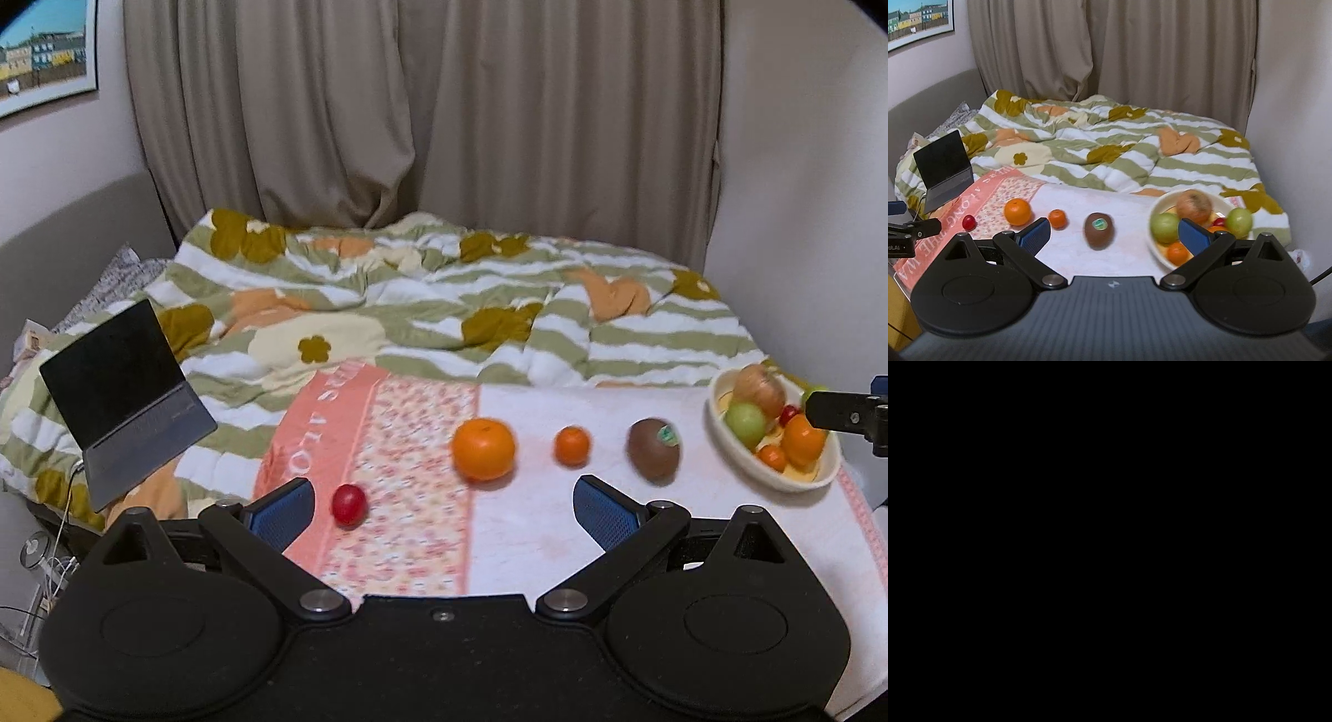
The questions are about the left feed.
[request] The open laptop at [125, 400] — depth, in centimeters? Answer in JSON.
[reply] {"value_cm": 67.0}
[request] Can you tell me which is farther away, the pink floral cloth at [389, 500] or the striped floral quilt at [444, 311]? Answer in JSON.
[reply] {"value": "striped floral quilt"}
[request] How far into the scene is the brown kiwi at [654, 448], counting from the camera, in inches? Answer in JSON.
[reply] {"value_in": 13.3}
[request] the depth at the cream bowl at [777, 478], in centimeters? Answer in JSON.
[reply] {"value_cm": 29.7}
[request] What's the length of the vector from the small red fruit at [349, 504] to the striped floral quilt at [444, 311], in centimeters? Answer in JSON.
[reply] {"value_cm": 65.0}
